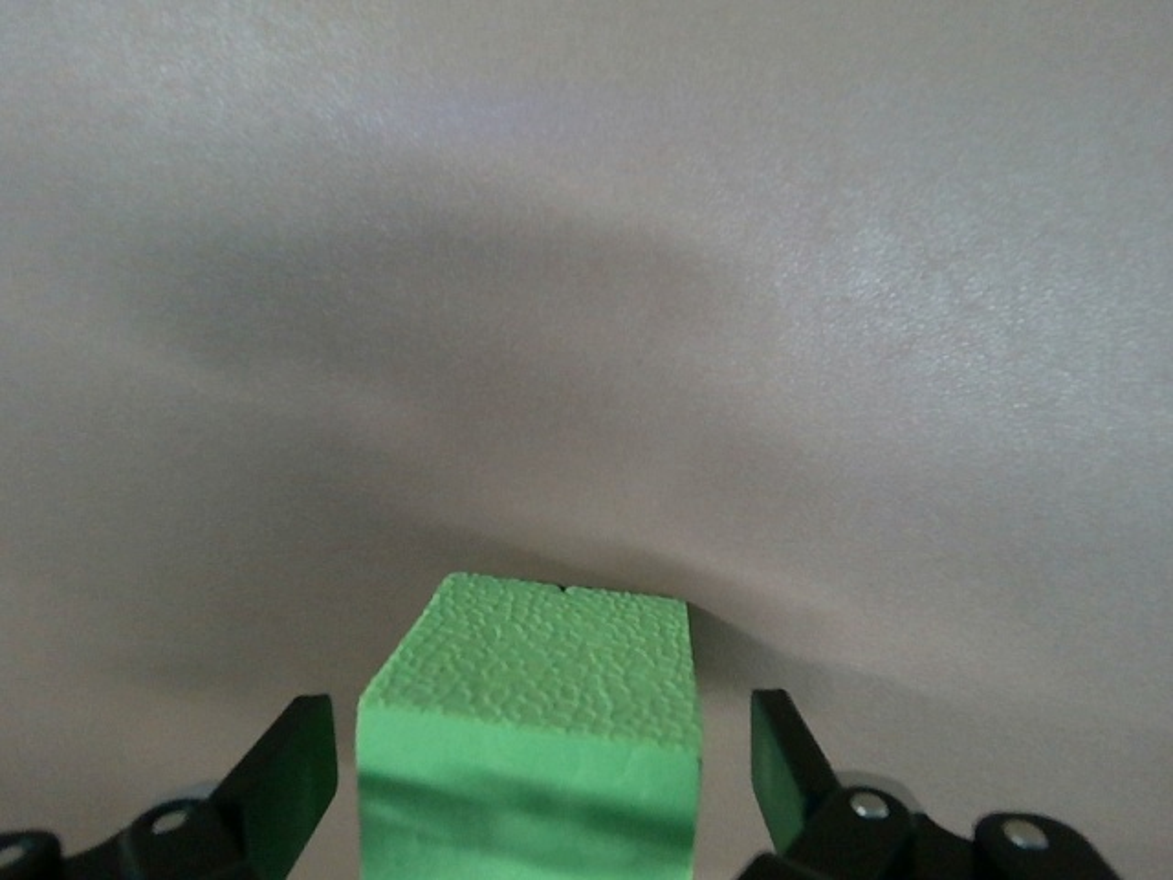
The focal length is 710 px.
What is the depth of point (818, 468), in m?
0.163
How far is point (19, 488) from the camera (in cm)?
18.2
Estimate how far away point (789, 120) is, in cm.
14.8
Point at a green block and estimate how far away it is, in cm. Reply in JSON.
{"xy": [532, 715], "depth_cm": 12.2}
